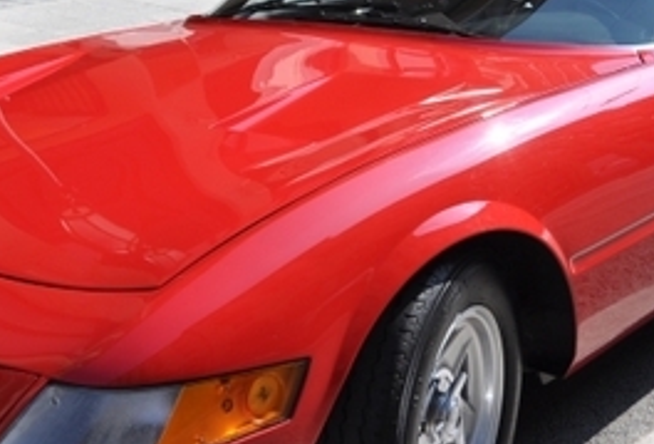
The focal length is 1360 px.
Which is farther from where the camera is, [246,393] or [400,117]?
[400,117]

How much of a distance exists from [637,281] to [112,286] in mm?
1607

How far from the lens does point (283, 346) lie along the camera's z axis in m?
2.48

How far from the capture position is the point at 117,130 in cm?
316

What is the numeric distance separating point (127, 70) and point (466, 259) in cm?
127

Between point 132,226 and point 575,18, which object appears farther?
point 575,18

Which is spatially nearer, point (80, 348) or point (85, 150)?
point (80, 348)

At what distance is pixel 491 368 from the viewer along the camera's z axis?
310 centimetres

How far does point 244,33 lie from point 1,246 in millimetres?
1642

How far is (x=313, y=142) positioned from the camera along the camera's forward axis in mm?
2979

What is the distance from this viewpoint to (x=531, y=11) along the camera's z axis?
3.92m

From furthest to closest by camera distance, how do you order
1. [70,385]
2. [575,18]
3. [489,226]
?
1. [575,18]
2. [489,226]
3. [70,385]

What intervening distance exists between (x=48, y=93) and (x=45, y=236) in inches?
39.6

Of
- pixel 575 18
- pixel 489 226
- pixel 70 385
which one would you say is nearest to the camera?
pixel 70 385

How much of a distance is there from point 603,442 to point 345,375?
1.42m

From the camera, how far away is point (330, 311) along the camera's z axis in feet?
8.39

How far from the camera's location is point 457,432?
302 centimetres

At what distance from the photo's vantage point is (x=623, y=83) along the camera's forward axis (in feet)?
11.7

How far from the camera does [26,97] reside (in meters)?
3.51

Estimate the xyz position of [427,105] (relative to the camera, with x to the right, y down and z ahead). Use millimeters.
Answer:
(235, -274, 3218)

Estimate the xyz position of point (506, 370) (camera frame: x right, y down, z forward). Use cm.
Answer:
(41, 34, 314)

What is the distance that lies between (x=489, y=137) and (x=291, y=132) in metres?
0.45

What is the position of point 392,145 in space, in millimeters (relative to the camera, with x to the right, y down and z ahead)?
(141, -167, 2963)
